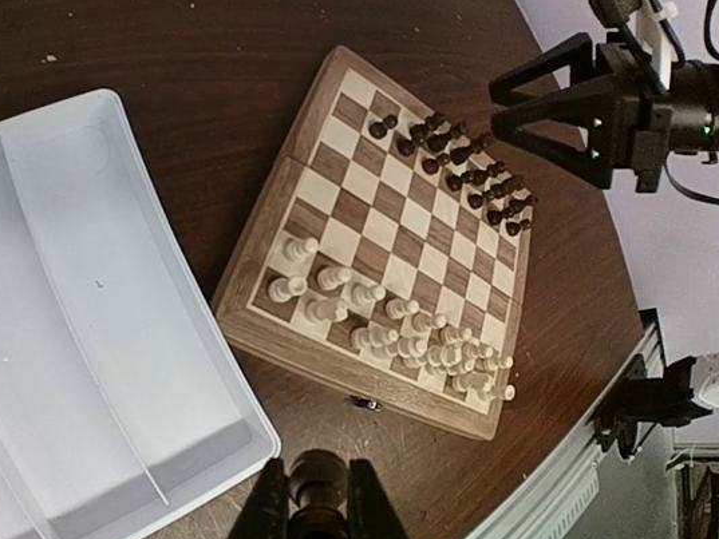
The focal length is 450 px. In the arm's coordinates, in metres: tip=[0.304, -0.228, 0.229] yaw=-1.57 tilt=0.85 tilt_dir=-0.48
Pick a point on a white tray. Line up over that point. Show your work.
White tray: pixel (64, 403)
Where the gripper would land: (310, 476)
Gap right in the image ≈ -0.070 m
Gap up in the image ≈ 0.000 m
Image right, in the arm's axes = (cos(yaw), sin(yaw)) = (cos(-1.57), sin(-1.57)) = (0.001, -1.000)
Image up, in the arm's axes = (-sin(yaw), cos(yaw)) = (1.000, 0.001)
Move = gap right × image right + gap up × image up = -0.070 × (0.001, -1.000) + 0.000 × (1.000, 0.001) = (0.000, 0.070) m
New position = tip + move = (0.304, -0.228) + (0.000, 0.070) = (0.304, -0.158) m
Length of the move = √(0.000² + 0.070²) = 0.070 m
Lined up already (within 0.02 m)? 0.070 ≥ 0.02, so no
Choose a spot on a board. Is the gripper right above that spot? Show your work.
Board: pixel (386, 220)
Where the gripper would land: (310, 476)
Gap right in the image ≈ 0.163 m
Gap up in the image ≈ 0.155 m
Image right, in the arm's axes = (cos(yaw), sin(yaw)) = (cos(-1.57), sin(-1.57)) = (0.001, -1.000)
Image up, in the arm's axes = (-sin(yaw), cos(yaw)) = (1.000, 0.001)
Move = gap right × image right + gap up × image up = 0.163 × (0.001, -1.000) + 0.155 × (1.000, 0.001) = (0.155, -0.163) m
New position = tip + move = (0.304, -0.228) + (0.155, -0.163) = (0.459, -0.391) m
Length of the move = √(0.155² + (-0.163)²) = 0.225 m
Lined up (within 0.02 m)? 0.225 ≥ 0.02, so no
